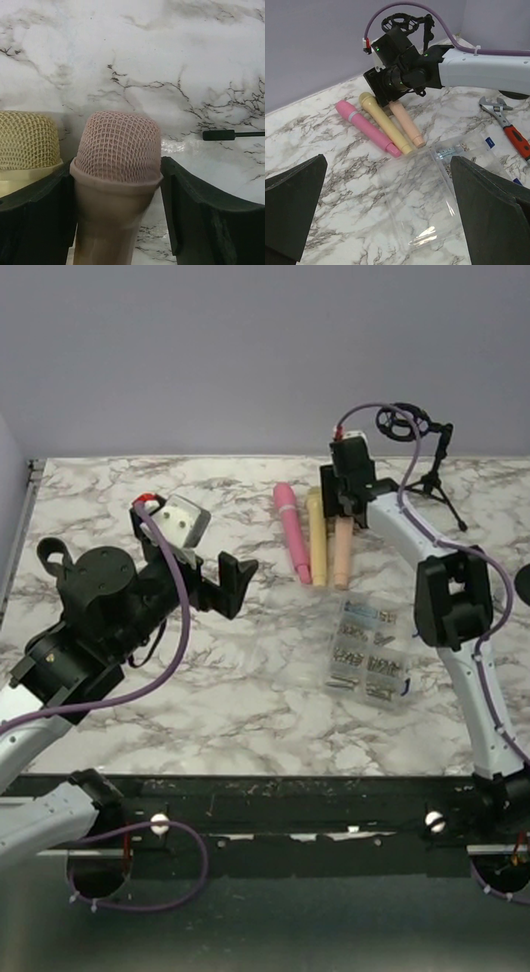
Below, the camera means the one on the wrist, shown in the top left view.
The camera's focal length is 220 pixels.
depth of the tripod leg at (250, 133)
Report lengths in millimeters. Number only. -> 171
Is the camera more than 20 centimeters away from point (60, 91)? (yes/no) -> No
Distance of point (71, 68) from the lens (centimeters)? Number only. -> 15.6
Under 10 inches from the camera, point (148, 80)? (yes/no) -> Yes
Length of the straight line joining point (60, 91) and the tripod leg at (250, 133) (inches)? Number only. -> 5.9
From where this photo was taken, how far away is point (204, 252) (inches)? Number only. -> 2.6
